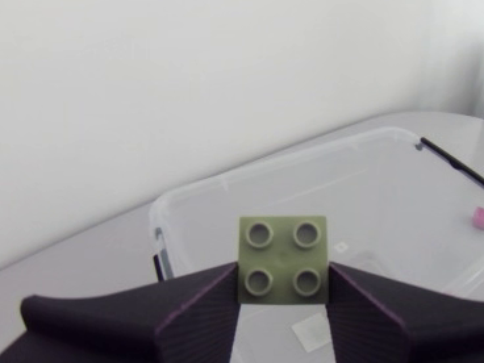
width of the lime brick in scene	30 millimetres
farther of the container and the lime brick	the container
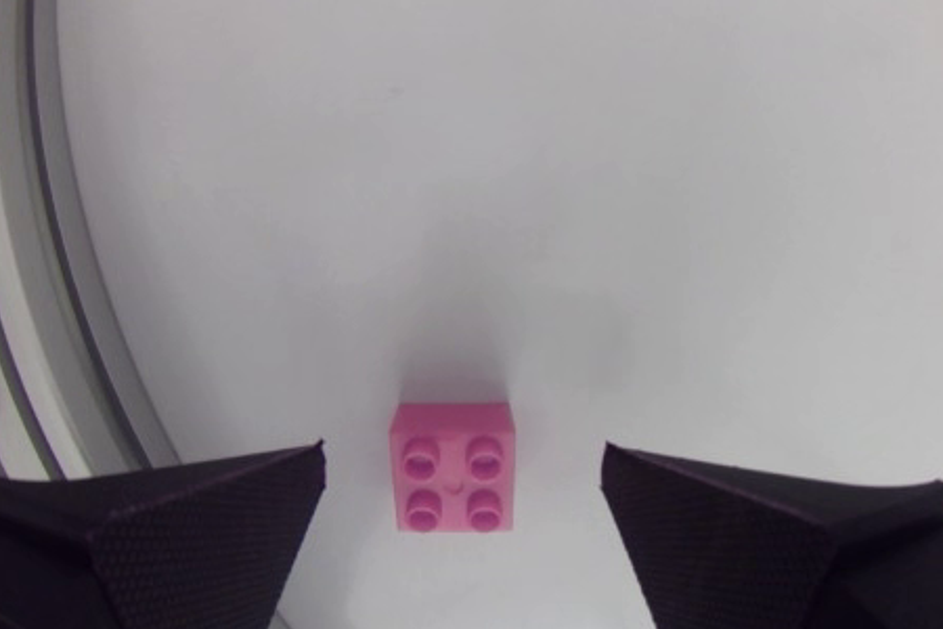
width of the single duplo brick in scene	31 millimetres
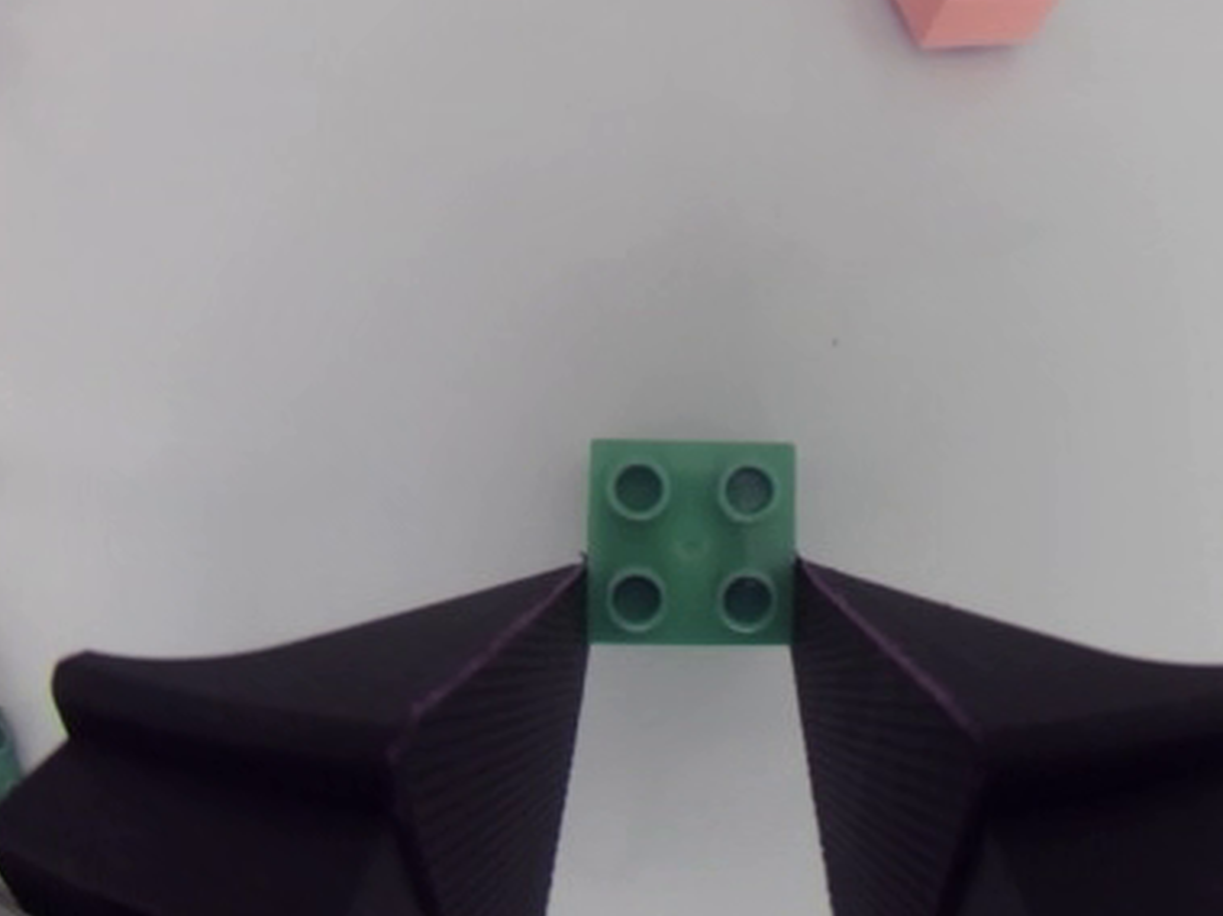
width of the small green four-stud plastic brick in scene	30 millimetres
